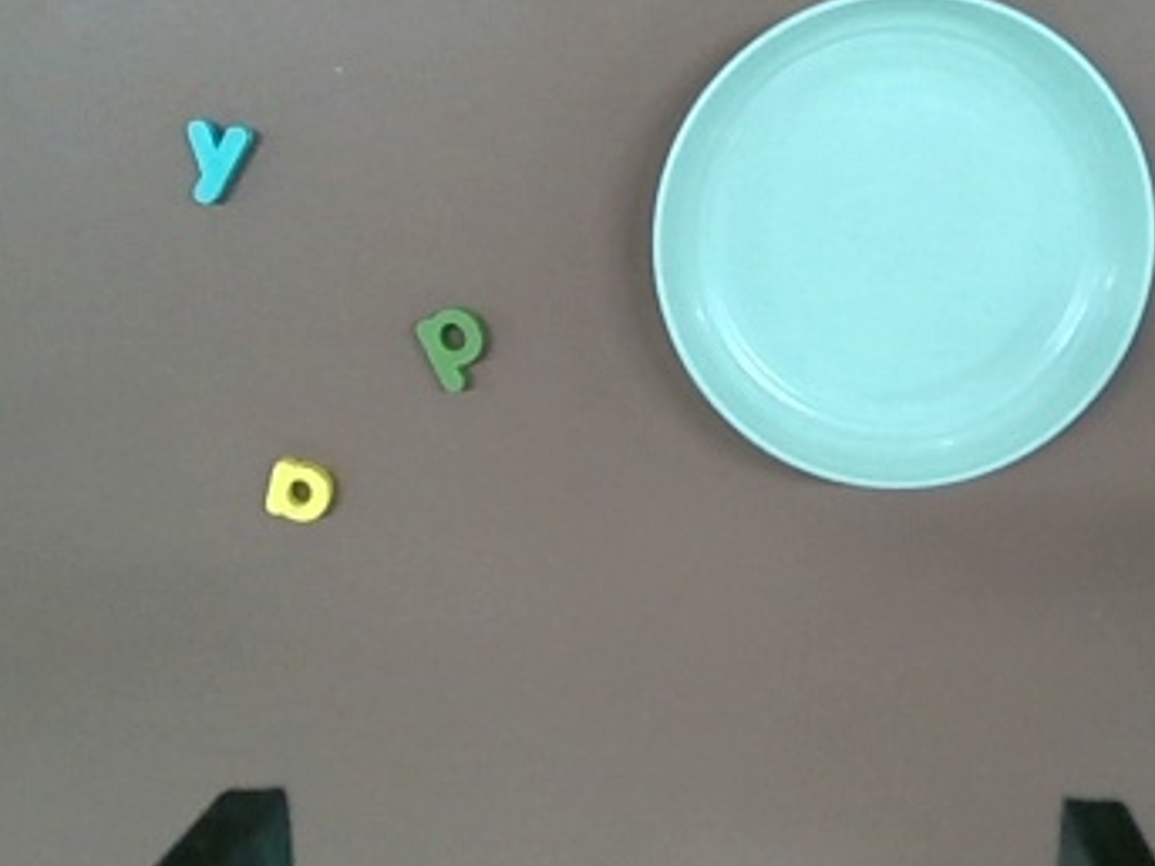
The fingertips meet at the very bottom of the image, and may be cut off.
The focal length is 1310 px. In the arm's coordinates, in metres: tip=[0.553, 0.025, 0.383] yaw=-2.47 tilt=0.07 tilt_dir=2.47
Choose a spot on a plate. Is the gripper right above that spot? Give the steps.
Plate: at (904, 220)
Going straight down, the gripper lands at: (722, 331)
Error right in the image ≈ 0.074 m
Error up in the image ≈ 0.043 m
Image right, in the arm's axes = (cos(yaw), sin(yaw)) = (cos(-2.47), sin(-2.47)) = (-0.783, -0.622)
Image up, in the arm's axes = (-sin(yaw), cos(yaw)) = (0.622, -0.783)
Move = error right × image right + error up × image up = 0.074 × (-0.783, -0.622) + 0.043 × (0.622, -0.783) = (-0.031, -0.080) m
Target = tip + move = (0.553, 0.025) + (-0.031, -0.080) = (0.522, -0.055) m
Length of the move = √((-0.031)² + (-0.080)²) = 0.086 m
Lined up (within 0.02 m)? 0.086 ≥ 0.02, so no
